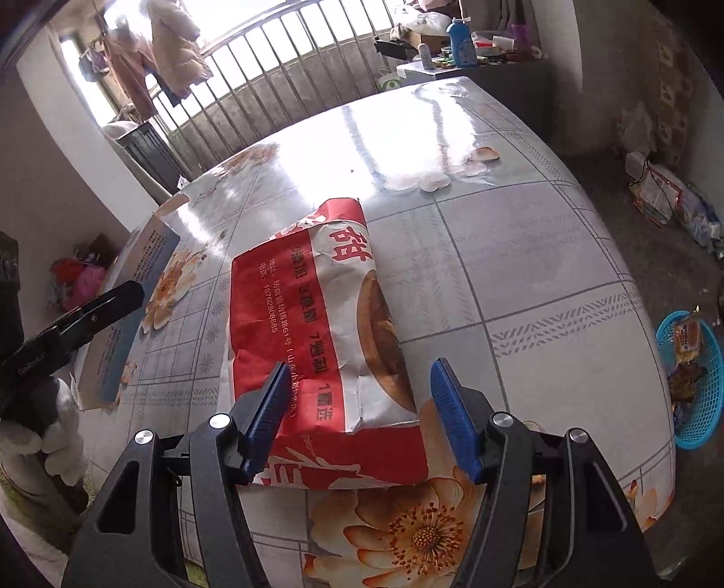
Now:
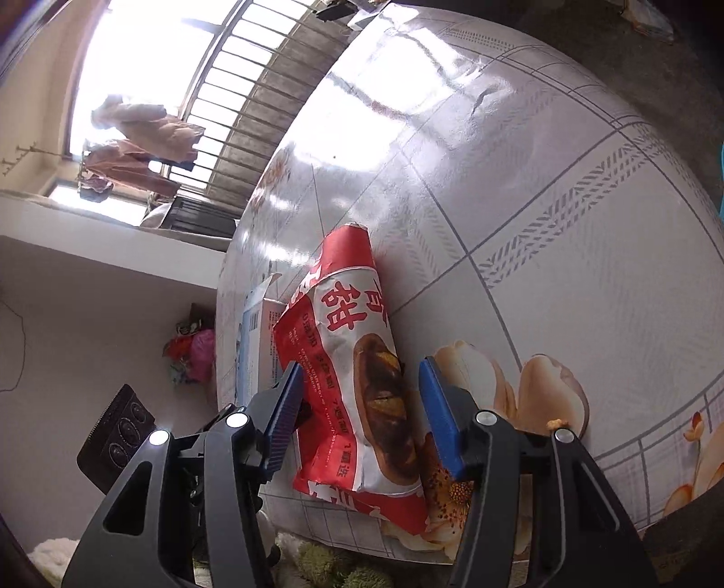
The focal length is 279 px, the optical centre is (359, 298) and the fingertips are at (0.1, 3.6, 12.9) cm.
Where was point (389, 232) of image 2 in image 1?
[403, 269]
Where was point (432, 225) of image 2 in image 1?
[452, 284]
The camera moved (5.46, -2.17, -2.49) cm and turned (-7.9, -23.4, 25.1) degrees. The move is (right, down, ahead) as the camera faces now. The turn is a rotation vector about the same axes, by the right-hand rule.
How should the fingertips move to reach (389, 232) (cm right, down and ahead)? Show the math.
Same point in image 1: (403, 269)
Lens distortion: small
Corrected for the turn = (403, 269) rotated by (7.9, 23.4, -25.1) degrees = (505, 175)
Shift in x = 505 − 389 = 116 px
Pixels from centre = 505 − 359 = 146 px
Depth = (focal length × move right − pixels from centre × move ahead) ÷ shift = (279 × 5.46 − 146 × (-2.49)) ÷ 116 = (1523.34 − (-363.54)) ÷ 116 = 1886.88 ÷ 116 = 16.3 cm
Right of the camera = (x − centre x) × depth ÷ focal length = (389 − 359) × 16.3 ÷ 279 = 1.8 cm
Down from the camera = (y − centre y) × depth ÷ focal length = (232 − 298) × 16.3 ÷ 279 = -3.9 cm
Offset = (right, down, depth) − fingertips = (1.8, -3.9, 16.3) − (0.1, 3.6, 12.9) = (1.7, -7.5, 3.4) cm
Between the fingers? no
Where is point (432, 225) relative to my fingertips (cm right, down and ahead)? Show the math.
Same point in image 1: (452, 284)
Lens distortion: small
Corrected for the turn = (452, 284) rotated by (7.9, 23.4, -25.1) degrees = (579, 157)
Shift in x = 579 − 432 = 147 px
Pixels from centre = 579 − 359 = 220 px
Depth = (focal length × move right − pixels from centre × move ahead) ÷ shift = (279 × 5.46 − 220 × (-2.49)) ÷ 147 = (1523.34 − (-547.8)) ÷ 147 = 2071.14 ÷ 147 = 14.1 cm
Right of the camera ≈ 3.9 cm
Down from the camera ≈ -3.9 cm
Offset = (right, down, depth) − fingertips = (3.9, -3.9, 14.1) − (0.1, 3.6, 12.9) = (3.8, -7.5, 1.2) cm
Between the fingers? no
